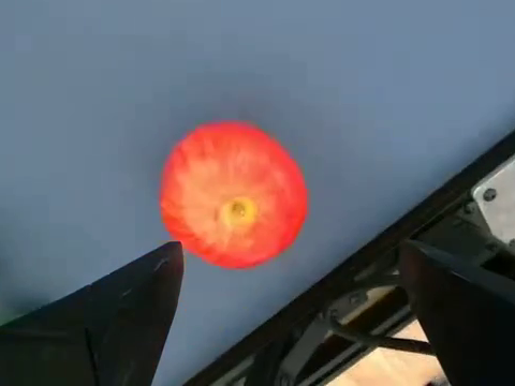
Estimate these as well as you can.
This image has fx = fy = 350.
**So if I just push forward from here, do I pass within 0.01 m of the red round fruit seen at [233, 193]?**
no

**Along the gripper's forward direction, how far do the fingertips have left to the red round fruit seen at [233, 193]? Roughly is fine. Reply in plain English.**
The forward distance from the fingertips along the gripper's pointing direction to the red round fruit seen at [233, 193] is 0.05 m.

